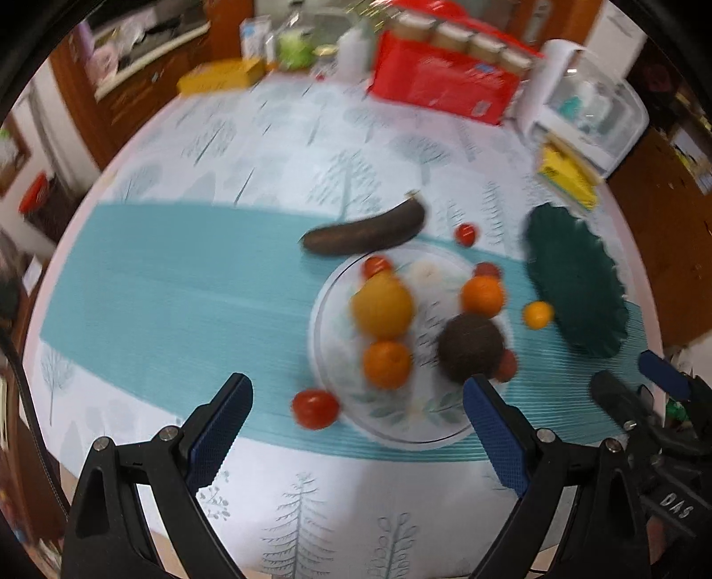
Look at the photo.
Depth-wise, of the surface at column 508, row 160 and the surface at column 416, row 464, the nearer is the surface at column 416, row 464.
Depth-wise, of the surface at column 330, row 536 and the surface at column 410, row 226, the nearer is the surface at column 330, row 536.
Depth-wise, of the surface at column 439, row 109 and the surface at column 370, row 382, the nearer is the surface at column 370, row 382.
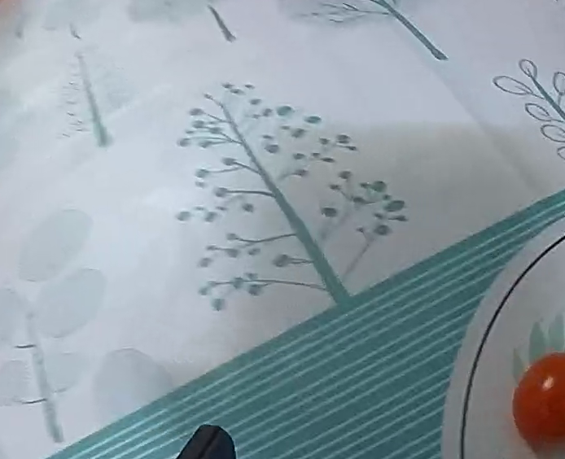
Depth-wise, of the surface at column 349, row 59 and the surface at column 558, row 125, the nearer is the surface at column 558, row 125.
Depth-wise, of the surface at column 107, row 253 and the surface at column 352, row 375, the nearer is the surface at column 352, row 375.
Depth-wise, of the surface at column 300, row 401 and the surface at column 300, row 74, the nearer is the surface at column 300, row 401.
